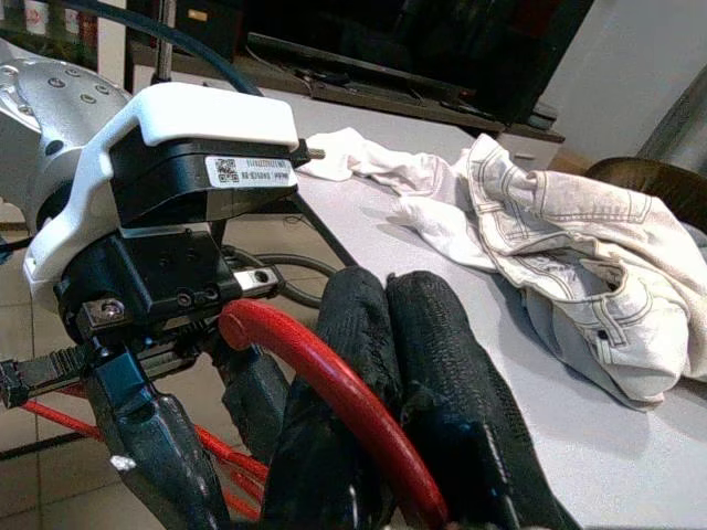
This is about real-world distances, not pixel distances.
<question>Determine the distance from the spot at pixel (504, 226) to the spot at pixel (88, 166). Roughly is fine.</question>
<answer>around 515 mm</answer>
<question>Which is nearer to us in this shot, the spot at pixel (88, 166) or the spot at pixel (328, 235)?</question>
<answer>the spot at pixel (88, 166)</answer>
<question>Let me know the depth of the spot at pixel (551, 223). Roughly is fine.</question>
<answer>around 540 mm</answer>
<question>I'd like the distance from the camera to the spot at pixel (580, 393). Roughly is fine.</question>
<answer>around 396 mm</answer>
